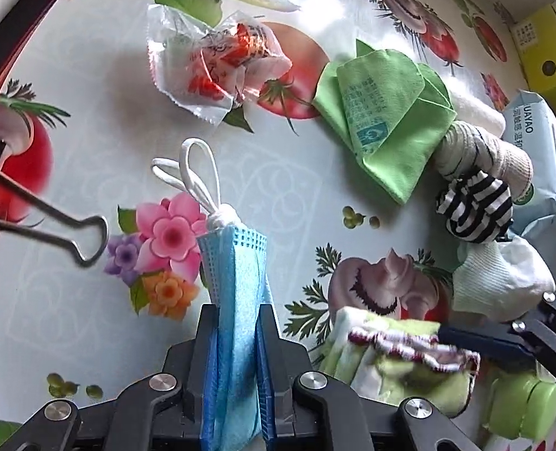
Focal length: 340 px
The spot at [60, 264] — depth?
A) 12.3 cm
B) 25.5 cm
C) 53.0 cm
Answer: A
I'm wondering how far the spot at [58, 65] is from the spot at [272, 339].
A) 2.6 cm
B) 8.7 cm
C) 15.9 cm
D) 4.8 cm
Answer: C
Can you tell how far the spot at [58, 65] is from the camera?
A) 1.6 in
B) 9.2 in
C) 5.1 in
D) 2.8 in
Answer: C
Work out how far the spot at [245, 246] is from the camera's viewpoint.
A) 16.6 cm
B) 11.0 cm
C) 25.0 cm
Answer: B
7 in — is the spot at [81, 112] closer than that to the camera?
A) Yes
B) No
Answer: A
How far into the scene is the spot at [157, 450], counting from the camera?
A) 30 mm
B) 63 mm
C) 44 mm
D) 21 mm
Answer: B
